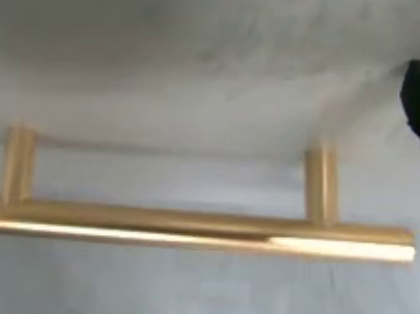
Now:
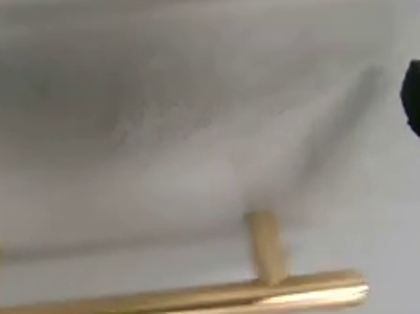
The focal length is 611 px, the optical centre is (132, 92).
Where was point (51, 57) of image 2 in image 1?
out of view
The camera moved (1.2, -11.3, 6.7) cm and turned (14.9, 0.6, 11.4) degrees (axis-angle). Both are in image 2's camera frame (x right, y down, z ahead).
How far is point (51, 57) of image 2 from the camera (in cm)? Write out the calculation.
In image 1: out of view, so can't triangulate
Depth by eye ≈ 13.5 cm
